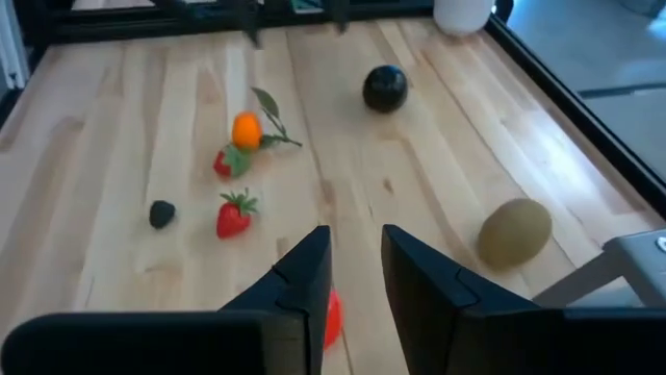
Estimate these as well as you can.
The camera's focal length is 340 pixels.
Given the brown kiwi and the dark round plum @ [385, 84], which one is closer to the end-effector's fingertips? the brown kiwi
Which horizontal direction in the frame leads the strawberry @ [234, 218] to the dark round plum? right
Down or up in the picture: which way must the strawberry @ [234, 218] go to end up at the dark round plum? up
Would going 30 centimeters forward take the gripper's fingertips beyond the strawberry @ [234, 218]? yes
